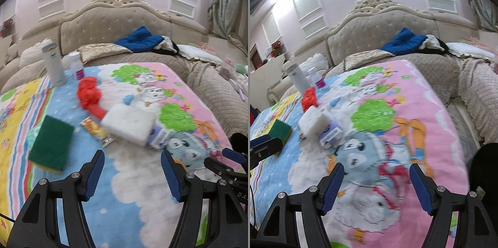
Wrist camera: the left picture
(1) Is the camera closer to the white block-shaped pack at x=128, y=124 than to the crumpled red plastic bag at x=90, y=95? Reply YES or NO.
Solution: YES.
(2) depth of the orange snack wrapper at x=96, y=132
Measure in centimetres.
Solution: 22.7 centimetres from the camera.
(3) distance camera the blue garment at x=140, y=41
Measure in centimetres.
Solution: 107.4 centimetres from the camera.
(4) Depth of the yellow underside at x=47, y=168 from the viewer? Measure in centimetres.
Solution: Close to 15.6 centimetres.
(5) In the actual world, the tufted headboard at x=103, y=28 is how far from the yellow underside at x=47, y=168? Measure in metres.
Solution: 1.500 metres or so.
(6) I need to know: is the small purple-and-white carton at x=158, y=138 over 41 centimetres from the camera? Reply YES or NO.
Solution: NO.
